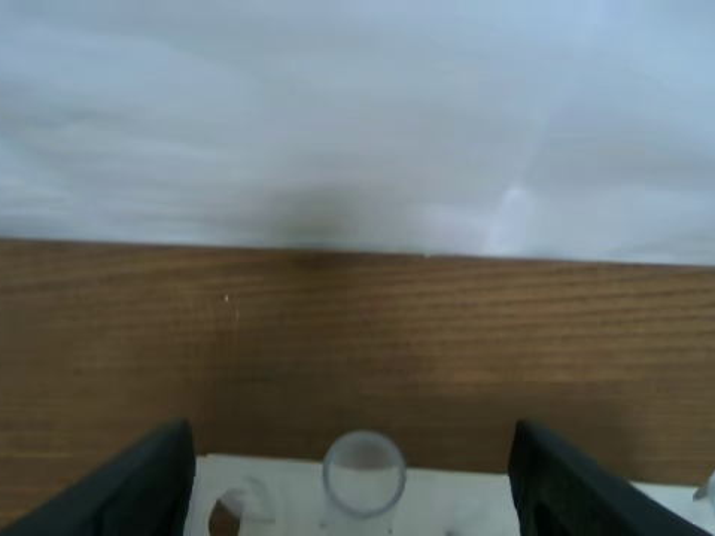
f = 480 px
> The test tube at pixel 350,477 — how far ahead of the fingertips along the approach axis, in centimetres? A rough figure will do.
Around 2 centimeters.
